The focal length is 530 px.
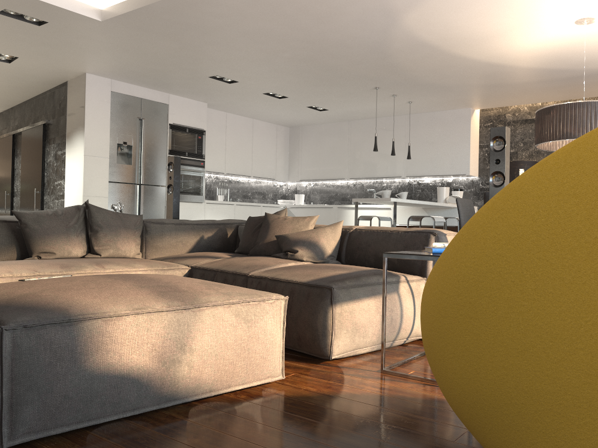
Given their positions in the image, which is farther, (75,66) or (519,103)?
(519,103)

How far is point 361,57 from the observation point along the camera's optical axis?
5.69 meters

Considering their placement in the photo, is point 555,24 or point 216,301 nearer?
point 216,301

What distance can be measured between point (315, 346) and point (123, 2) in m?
3.76

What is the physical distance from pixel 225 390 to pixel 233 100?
6.55 metres

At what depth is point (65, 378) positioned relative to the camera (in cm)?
170

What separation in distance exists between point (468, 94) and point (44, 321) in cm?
648

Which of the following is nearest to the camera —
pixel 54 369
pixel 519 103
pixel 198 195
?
pixel 54 369

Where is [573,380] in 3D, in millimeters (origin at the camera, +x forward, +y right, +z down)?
(883, 481, 276)

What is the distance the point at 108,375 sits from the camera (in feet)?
5.83

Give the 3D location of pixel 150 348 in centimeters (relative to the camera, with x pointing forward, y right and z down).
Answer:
(186, -50, 42)

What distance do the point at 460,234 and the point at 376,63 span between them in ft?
17.0

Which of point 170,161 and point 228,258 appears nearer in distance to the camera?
point 228,258

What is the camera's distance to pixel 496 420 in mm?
1069

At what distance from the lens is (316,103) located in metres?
8.03

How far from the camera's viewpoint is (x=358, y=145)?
9135mm

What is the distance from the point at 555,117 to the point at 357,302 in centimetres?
266

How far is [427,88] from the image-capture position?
269 inches

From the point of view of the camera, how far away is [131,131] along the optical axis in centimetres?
738

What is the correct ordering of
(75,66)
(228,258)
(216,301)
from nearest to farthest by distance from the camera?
(216,301) → (228,258) → (75,66)

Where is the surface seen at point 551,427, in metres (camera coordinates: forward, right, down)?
(0.95, 0.47, 0.38)

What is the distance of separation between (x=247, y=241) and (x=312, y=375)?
6.24 ft

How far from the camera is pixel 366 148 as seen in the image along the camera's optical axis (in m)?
9.03
